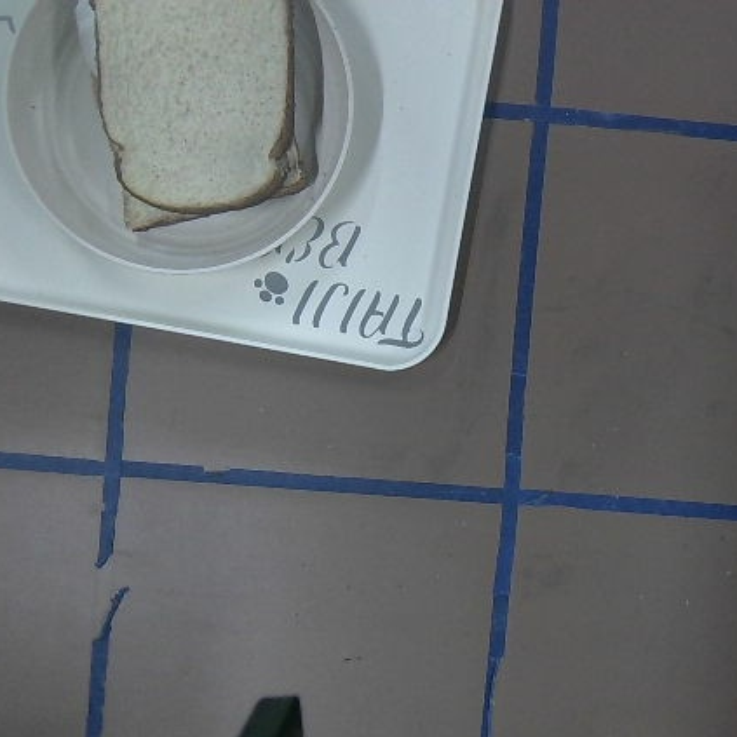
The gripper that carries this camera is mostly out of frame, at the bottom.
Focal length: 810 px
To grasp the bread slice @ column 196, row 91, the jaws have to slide left.
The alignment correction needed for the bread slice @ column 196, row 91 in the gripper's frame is 17 cm to the left and 21 cm up.
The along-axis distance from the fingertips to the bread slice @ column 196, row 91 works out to 31 cm.
